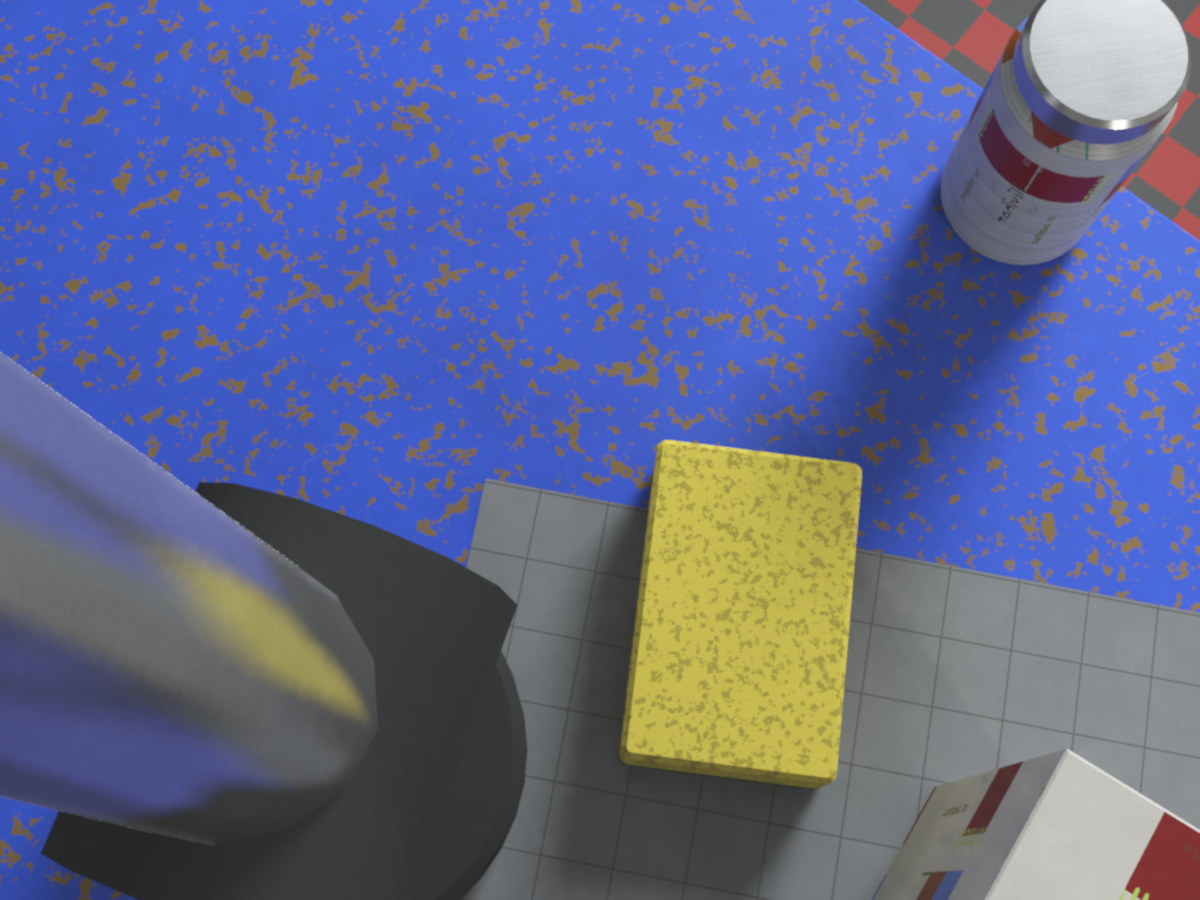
**Question:** I want to know how far pixel 1044,253 is from the camera.
**Answer:** 61.3 centimetres.

**Question:** how far away is the jar at 1063,124 from the sponge at 742,616
**Answer:** 19.7 centimetres.

**Question:** How far into the scene is pixel 831,499, counting from the camera?
**Answer:** 56.6 centimetres.

**Question:** Tell me if pixel 822,485 is nearer to the camera than 100 centimetres.
**Answer:** Yes.

**Question:** Where along the depth axis is the jar at 1063,124, counting from the camera?
**Answer:** 52.3 centimetres.

